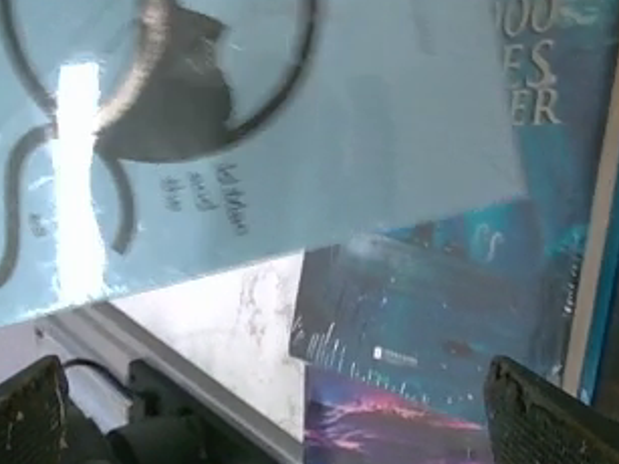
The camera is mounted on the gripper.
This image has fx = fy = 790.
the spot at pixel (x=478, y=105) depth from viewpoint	23.2 cm
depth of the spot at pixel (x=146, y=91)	23.0 cm
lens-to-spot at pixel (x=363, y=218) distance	23.7 cm
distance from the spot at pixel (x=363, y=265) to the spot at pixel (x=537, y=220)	9.1 cm
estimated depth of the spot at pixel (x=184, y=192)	23.6 cm
